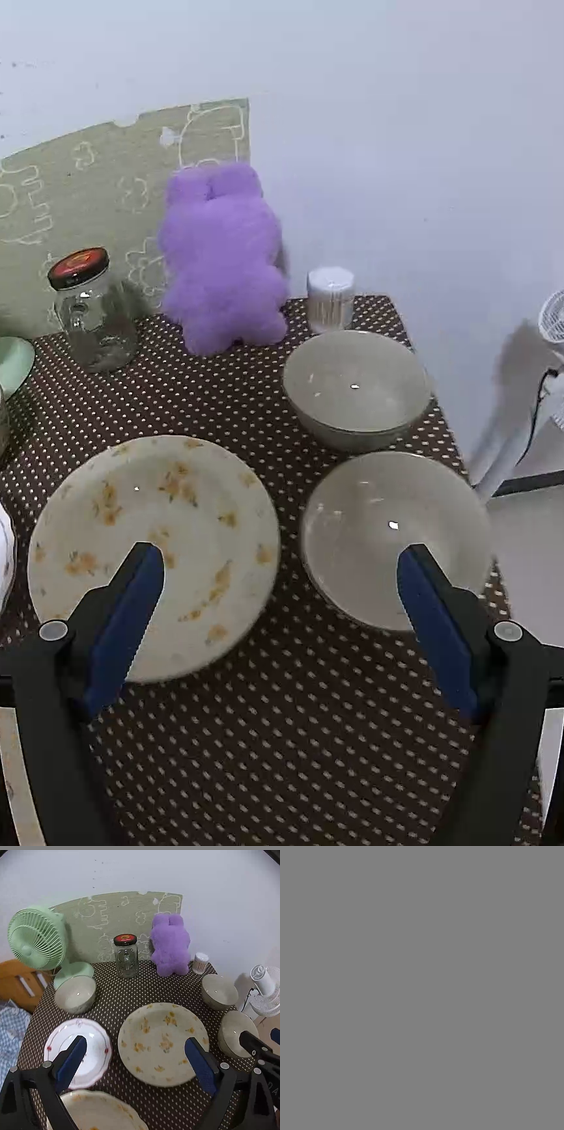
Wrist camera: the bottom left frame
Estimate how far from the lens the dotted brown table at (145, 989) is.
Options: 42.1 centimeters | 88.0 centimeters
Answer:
42.1 centimeters
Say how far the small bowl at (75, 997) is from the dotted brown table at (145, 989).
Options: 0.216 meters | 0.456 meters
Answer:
0.216 meters
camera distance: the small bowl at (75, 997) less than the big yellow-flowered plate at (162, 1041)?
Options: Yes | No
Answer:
No
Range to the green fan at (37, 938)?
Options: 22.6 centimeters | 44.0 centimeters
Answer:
22.6 centimeters
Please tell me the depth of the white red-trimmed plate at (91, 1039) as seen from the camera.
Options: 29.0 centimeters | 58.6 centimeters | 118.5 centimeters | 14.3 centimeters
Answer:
29.0 centimeters
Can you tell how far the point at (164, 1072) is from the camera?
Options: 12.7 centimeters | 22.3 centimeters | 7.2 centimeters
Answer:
22.3 centimeters
